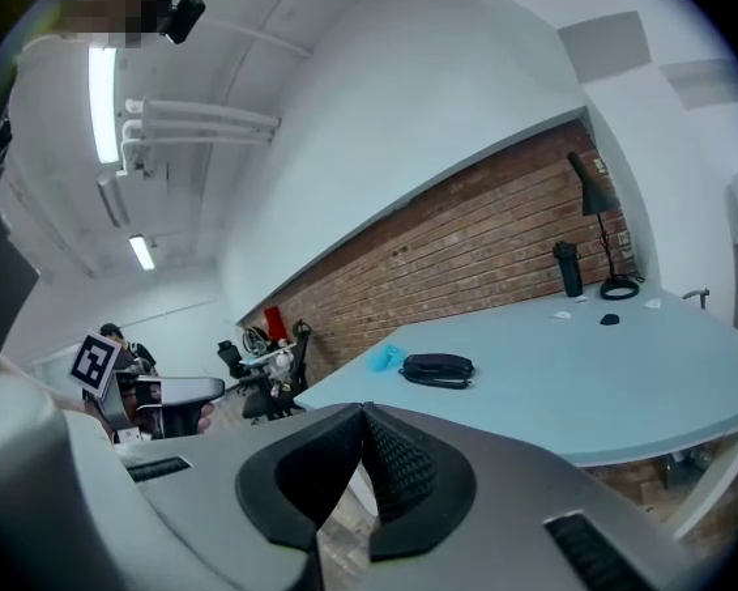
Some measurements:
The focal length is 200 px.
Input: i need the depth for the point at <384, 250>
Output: about 121cm
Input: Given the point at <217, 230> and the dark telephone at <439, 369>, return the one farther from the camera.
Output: the point at <217, 230>
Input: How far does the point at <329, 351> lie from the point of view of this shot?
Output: about 185cm
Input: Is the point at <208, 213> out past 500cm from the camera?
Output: nope
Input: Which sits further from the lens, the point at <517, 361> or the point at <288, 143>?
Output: the point at <288, 143>
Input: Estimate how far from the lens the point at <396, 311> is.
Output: about 125cm
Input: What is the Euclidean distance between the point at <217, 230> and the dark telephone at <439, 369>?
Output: about 410cm
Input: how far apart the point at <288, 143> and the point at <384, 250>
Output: about 128cm
